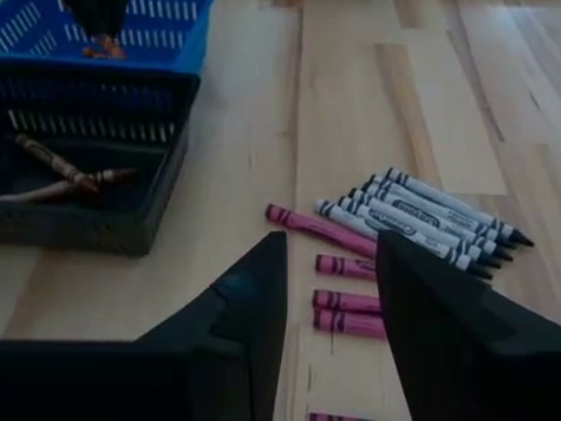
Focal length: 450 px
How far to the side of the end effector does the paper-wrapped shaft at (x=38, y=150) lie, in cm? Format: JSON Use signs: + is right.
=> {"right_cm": -16.8}
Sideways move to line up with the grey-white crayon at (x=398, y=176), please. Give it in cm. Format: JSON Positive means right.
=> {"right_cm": 5.8}
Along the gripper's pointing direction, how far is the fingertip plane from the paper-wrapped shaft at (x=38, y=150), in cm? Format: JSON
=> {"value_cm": 17.3}
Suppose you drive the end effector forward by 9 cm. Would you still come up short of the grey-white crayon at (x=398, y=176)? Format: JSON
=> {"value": true}
